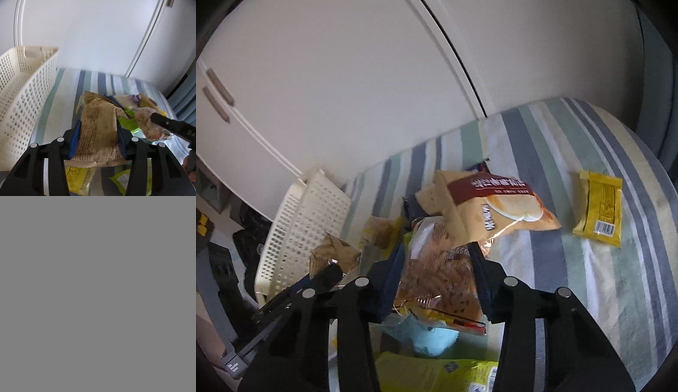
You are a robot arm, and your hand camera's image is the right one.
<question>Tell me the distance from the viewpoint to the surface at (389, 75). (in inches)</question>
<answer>~7.8in</answer>
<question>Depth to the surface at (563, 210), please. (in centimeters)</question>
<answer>~13.6cm</answer>
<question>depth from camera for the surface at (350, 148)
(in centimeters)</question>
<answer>~29.4cm</answer>
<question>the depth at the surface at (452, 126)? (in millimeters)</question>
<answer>~263mm</answer>
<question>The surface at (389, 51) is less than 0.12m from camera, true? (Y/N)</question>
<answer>N</answer>
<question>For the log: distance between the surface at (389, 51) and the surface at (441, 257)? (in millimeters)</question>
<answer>~234mm</answer>
